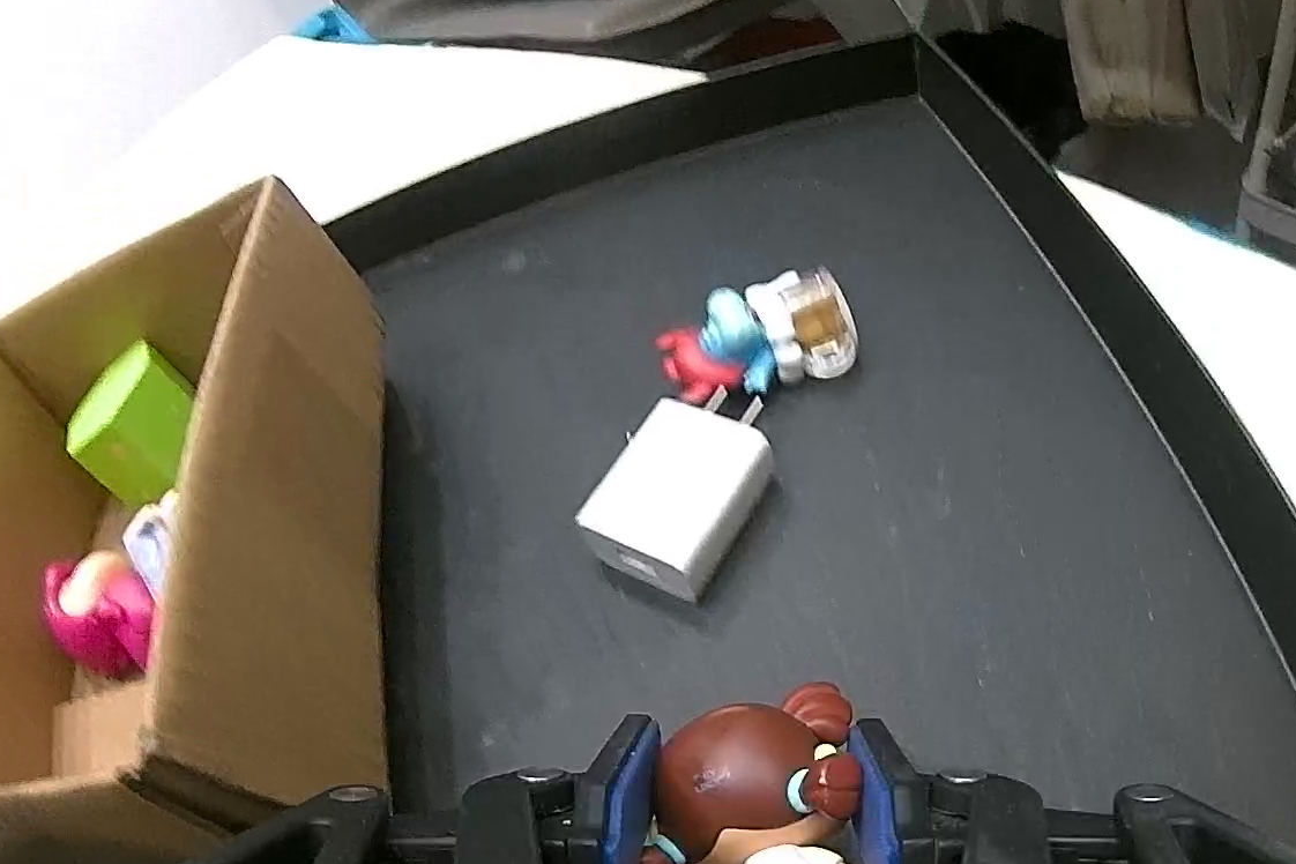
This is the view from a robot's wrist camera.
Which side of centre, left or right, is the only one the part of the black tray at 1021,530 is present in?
right
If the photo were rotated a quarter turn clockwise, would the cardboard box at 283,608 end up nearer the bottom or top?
top
